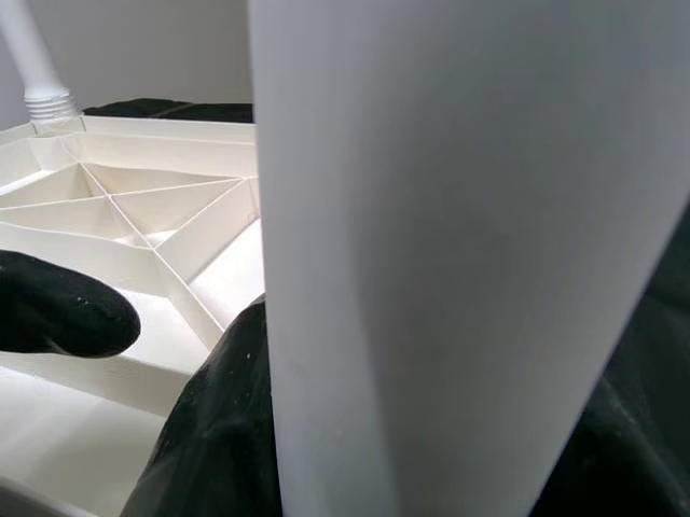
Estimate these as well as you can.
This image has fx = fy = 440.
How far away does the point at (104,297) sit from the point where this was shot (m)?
0.115 m
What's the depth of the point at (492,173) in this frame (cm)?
4.8 cm
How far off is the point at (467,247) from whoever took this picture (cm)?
5.1 cm
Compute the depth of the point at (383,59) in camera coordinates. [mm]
46 mm
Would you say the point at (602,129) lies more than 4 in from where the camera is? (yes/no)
No
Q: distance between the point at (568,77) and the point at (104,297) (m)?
0.115 m
